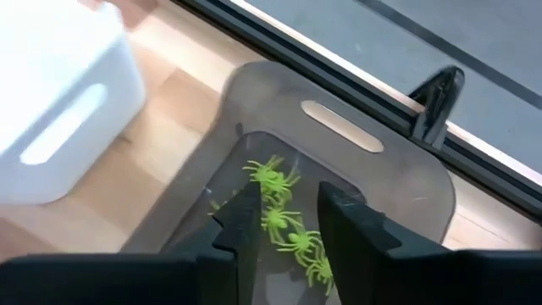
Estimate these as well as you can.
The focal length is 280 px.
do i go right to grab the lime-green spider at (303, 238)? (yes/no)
yes
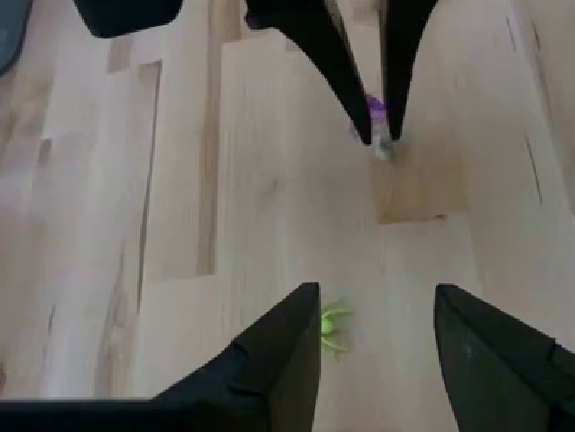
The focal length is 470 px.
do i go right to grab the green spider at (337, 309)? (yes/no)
no
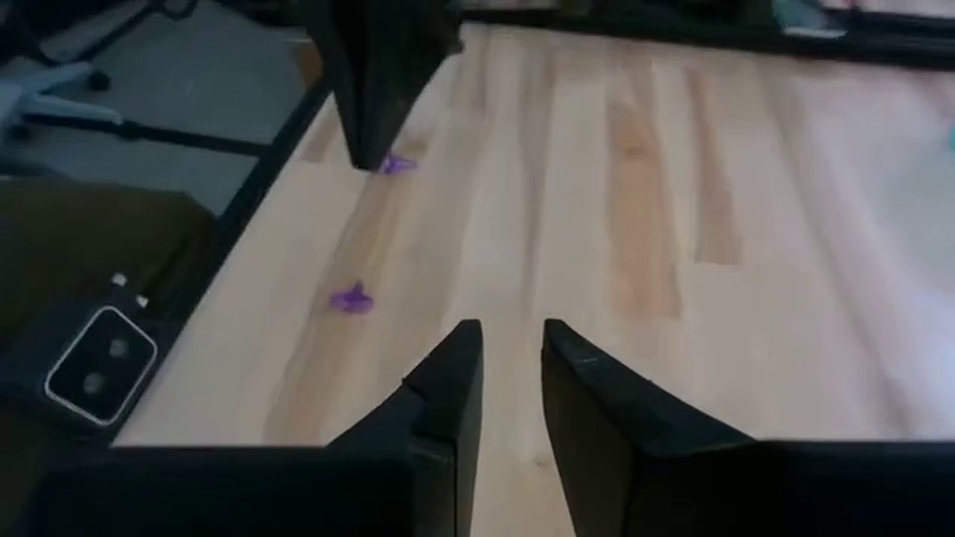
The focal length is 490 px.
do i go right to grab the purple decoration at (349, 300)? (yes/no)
no
